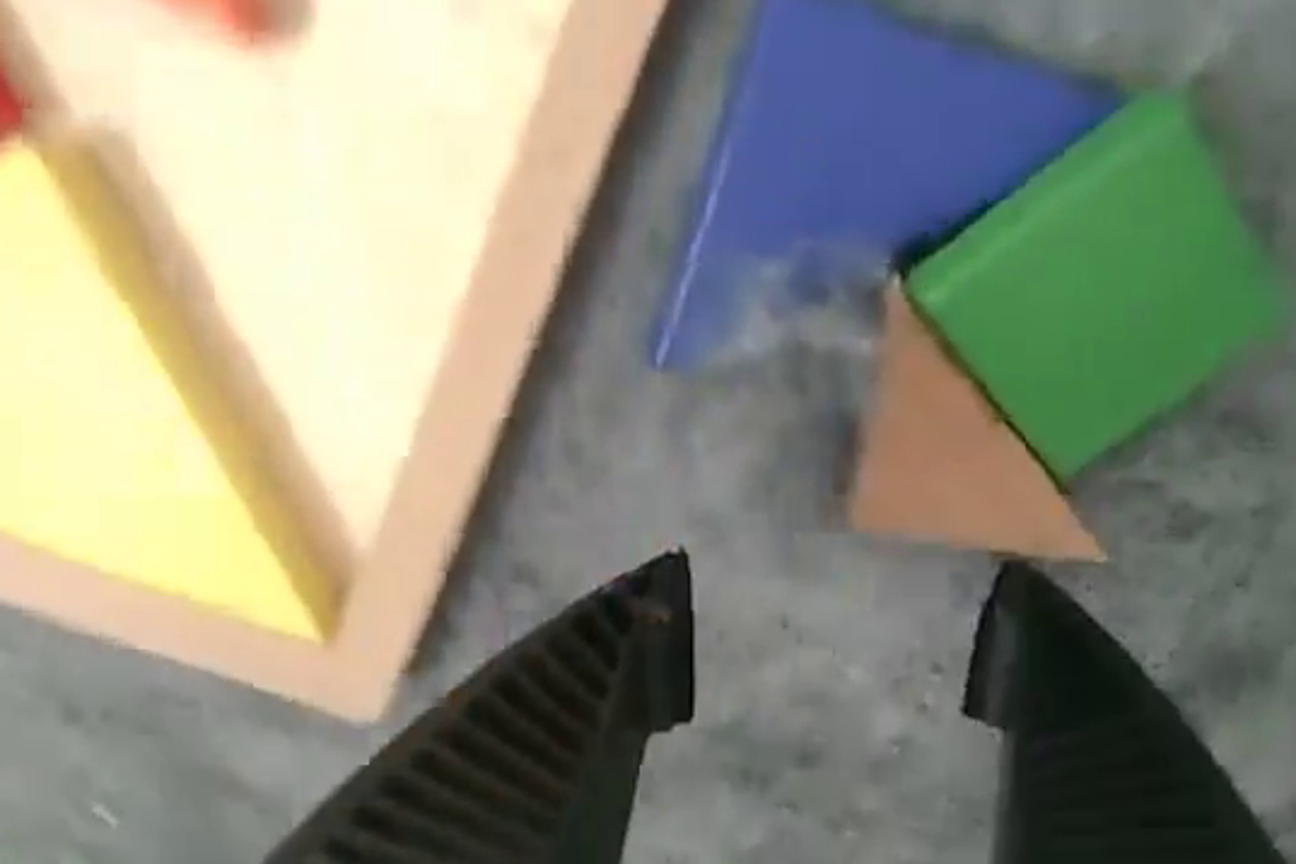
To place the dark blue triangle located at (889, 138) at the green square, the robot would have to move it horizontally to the right in the image.
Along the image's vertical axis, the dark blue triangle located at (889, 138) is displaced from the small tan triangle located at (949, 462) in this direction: up.
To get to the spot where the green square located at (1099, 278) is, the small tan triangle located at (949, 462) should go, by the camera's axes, 1.6 centimeters to the right, 2.2 centimeters up and 1.0 centimeters back.
